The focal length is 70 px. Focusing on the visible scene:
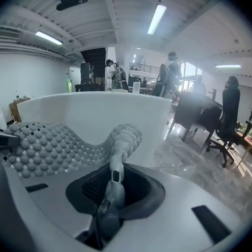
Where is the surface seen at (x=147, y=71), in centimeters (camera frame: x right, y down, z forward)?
(238.0, -564.6, 672.9)

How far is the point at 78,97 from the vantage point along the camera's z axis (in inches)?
11.76

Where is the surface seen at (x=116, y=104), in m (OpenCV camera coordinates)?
(-0.041, -0.096, 0.315)

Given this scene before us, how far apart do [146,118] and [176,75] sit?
5.417 feet

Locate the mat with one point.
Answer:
(60, 145)

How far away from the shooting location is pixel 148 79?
276.43 inches

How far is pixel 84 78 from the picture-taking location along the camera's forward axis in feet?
9.433

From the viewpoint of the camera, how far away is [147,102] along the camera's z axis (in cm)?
30.9

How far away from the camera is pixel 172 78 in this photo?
1.249m

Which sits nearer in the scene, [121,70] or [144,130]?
[144,130]

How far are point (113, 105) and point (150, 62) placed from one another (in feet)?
27.325

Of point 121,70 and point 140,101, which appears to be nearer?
point 140,101

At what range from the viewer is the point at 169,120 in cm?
195.6

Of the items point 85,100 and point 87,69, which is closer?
point 85,100

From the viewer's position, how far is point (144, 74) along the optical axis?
270.36 inches

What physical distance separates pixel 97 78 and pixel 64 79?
2441mm

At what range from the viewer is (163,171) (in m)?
0.575

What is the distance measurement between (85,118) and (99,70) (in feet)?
14.542
